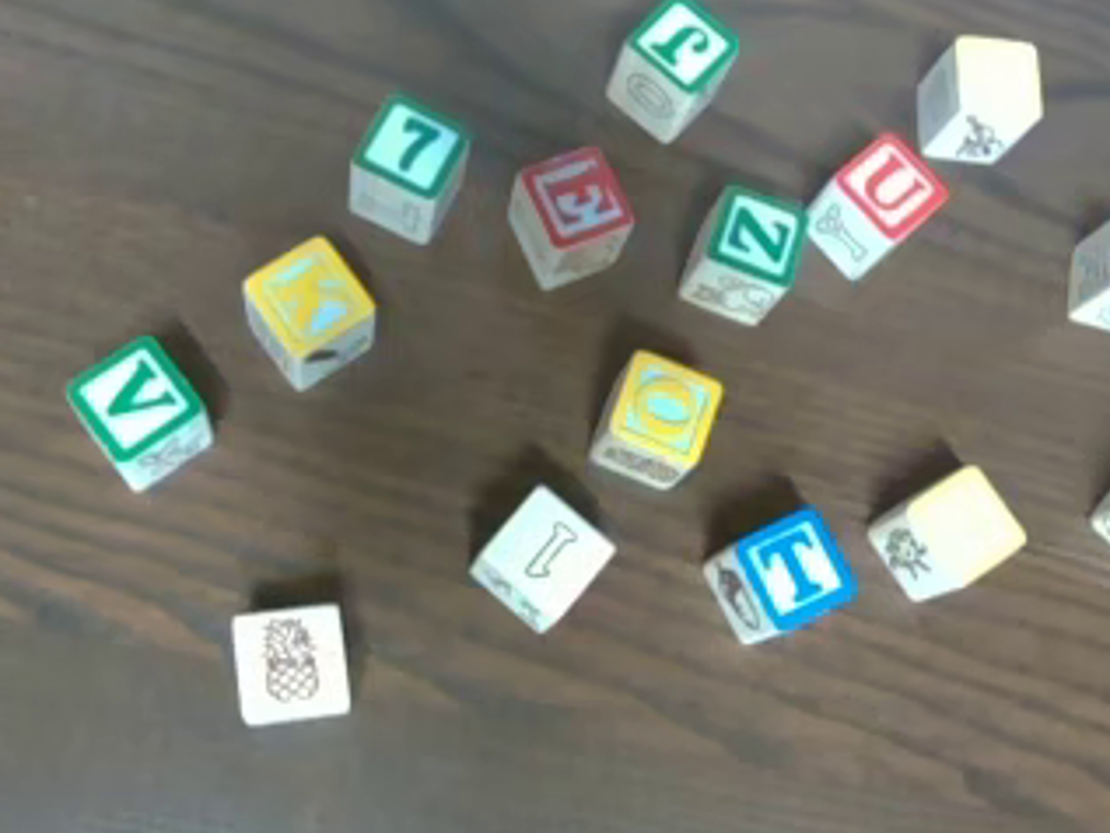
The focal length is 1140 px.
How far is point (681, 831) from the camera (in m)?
0.355
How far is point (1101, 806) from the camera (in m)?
0.373
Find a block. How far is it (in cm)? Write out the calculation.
Location: (134, 404)
Edges: (95, 443), (188, 381)
Size in pixels = √((188 - 95)² + (443 - 381)²) = 112 px
Real size ≈ 3.2 cm
Depth = focal length × real size / size in pixels = 1140 × 3.2 / 112 = 32.6 cm
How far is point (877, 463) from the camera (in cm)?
39.0
